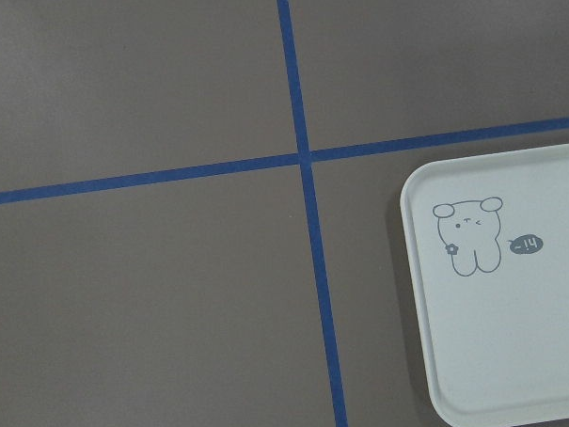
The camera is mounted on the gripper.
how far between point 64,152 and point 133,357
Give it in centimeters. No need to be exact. 19
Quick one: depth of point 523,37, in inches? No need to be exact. 15
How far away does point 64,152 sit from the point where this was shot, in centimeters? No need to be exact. 38
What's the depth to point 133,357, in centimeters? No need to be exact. 37
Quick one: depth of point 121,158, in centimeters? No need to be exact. 38
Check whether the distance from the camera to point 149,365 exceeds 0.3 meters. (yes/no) Yes
